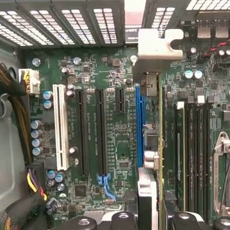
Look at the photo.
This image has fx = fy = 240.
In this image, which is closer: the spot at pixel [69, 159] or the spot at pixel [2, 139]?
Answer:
The spot at pixel [2, 139] is nearer the lens.
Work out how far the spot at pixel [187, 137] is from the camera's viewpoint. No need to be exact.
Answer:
Roughly 24 cm from the viewpoint.
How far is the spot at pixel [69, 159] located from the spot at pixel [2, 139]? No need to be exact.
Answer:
It comes to 7 cm.
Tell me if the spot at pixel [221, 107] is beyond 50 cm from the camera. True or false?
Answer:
False.
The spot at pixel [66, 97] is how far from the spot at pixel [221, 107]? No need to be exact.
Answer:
It's about 16 cm.
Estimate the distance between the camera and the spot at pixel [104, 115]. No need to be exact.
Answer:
Approximately 24 cm.
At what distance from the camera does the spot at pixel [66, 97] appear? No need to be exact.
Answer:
It's roughly 25 cm from the lens.
